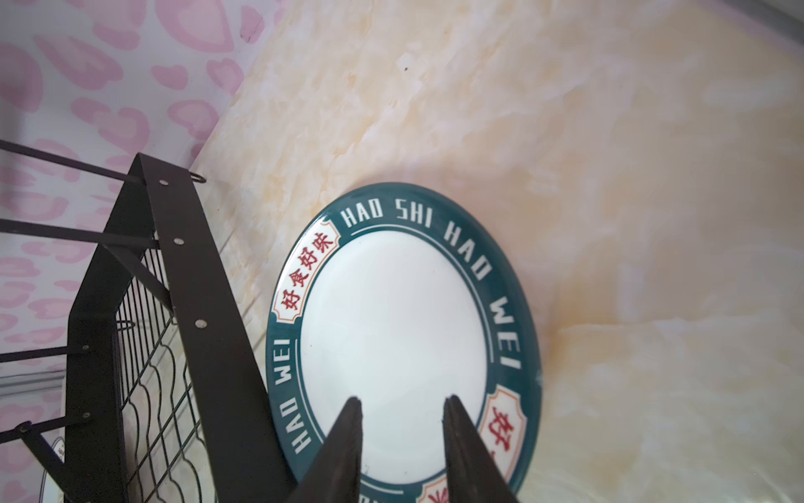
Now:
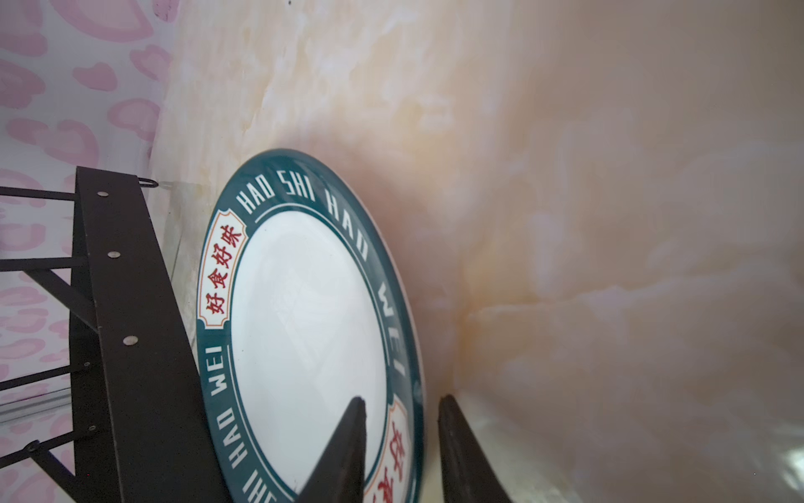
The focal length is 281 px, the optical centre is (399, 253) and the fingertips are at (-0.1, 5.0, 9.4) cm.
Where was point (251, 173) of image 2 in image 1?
[365, 196]
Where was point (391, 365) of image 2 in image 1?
[497, 362]
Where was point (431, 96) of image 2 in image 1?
[540, 169]
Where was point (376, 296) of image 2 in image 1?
[486, 307]
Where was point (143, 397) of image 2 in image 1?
[215, 378]
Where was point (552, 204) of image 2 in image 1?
[635, 258]
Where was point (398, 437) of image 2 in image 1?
[502, 417]
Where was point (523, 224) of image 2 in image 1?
[611, 267]
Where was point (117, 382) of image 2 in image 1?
[191, 361]
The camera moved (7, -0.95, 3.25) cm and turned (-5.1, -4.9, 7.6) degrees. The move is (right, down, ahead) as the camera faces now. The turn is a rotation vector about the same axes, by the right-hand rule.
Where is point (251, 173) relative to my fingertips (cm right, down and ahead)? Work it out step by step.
Same point in image 1: (365, 196)
Lens distortion: small
Corrected for the turn = (365, 196) rotated by (5.1, 4.9, -7.6) degrees = (380, 174)
Parallax in x = 380 - 251 = 129 px
Pixels from centre = 380 - 399 = -19 px
Depth = (focal length · move right - pixels from centre · move ahead) / parallax = (281 · 7 - (-19) · 3.25) / 129 = (1967 - (-61.75)) / 129 = 2028.75 / 129 = 15.7 cm
Right of the camera ≈ -8.3 cm
Down from the camera ≈ -4.2 cm
Offset = (right, down, depth) - fingertips = (-8.3, -4.2, 15.7) - (-0.1, 5.0, 9.4) = (-8.2, -9.2, 6.3) cm
Between the fingers? no
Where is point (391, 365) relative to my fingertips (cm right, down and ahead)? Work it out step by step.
Same point in image 1: (497, 362)
Lens distortion: small
Corrected for the turn = (497, 362) rotated by (5.1, 4.9, -7.6) degrees = (534, 322)
Parallax in x = 534 - 391 = 143 px
Pixels from centre = 534 - 399 = 135 px
Depth = (focal length · move right - pixels from centre · move ahead) / parallax = (281 · 7 - 135 · 3.25) / 143 = (1967 - 438.75) / 143 = 1528.25 / 143 = 10.7 cm
Right of the camera ≈ -0.3 cm
Down from the camera ≈ 4.0 cm
Offset = (right, down, depth) - fingertips = (-0.3, 4.0, 10.7) - (-0.1, 5.0, 9.4) = (-0.2, -1.0, 1.3) cm
Between the fingers? no
